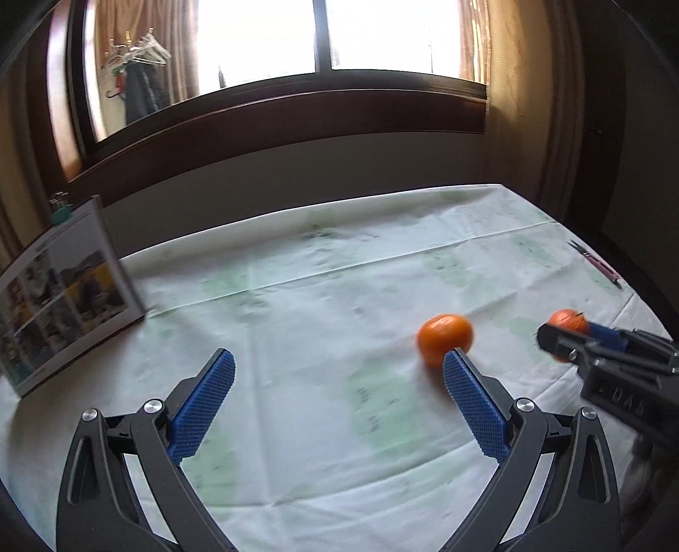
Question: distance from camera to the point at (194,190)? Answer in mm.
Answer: about 508 mm

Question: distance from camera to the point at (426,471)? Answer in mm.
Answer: about 111 mm

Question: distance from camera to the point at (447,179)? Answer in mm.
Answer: about 656 mm

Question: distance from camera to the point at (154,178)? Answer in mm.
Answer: about 467 mm

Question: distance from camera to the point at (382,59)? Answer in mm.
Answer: about 544 mm

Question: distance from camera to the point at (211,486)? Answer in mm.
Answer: about 108 mm

